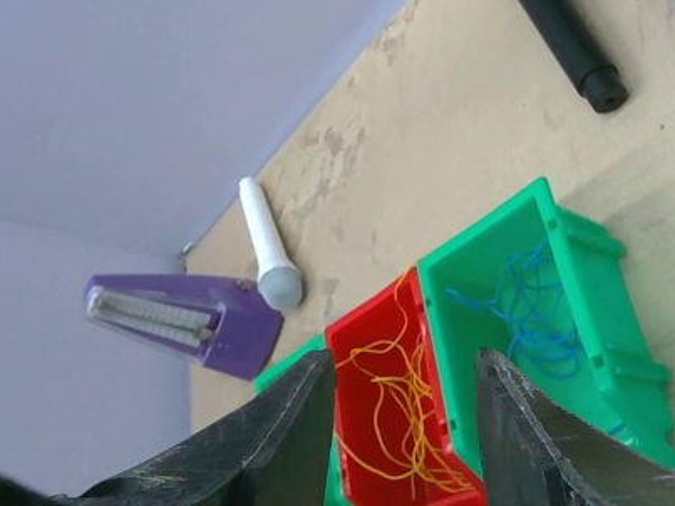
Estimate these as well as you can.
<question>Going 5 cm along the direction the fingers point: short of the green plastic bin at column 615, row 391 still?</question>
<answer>Yes</answer>
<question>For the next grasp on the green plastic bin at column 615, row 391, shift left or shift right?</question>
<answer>right</answer>
